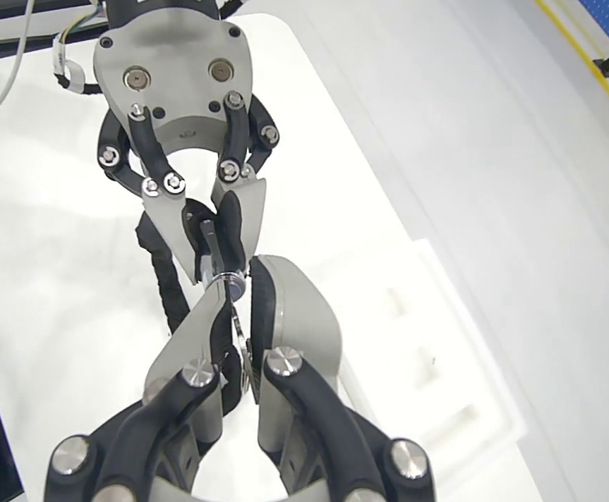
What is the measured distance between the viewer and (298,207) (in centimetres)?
52.4

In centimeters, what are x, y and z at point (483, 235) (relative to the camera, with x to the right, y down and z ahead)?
(72.8, -6.3, 148.7)

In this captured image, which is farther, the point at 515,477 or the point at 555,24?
the point at 555,24

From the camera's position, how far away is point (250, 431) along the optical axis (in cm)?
39.2

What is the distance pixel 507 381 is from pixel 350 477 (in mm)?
1482

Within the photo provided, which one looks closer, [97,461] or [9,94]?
[97,461]

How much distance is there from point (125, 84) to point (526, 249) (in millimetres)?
1723

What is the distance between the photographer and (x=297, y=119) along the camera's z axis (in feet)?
1.906

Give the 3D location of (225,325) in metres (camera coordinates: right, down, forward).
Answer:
(-0.027, 0.025, 0.108)

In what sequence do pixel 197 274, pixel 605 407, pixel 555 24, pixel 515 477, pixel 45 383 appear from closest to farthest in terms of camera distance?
1. pixel 197 274
2. pixel 45 383
3. pixel 515 477
4. pixel 605 407
5. pixel 555 24

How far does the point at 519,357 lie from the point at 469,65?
4.762ft

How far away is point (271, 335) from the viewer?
9.6cm

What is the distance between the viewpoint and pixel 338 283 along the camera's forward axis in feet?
1.513

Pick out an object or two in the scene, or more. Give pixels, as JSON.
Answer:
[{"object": "lock", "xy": [236, 290]}, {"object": "key", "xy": [246, 361]}]

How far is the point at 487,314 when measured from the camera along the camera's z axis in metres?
1.350

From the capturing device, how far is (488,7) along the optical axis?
7.030 feet

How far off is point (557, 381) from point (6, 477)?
176.2 cm

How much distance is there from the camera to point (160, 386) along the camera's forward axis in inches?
3.10
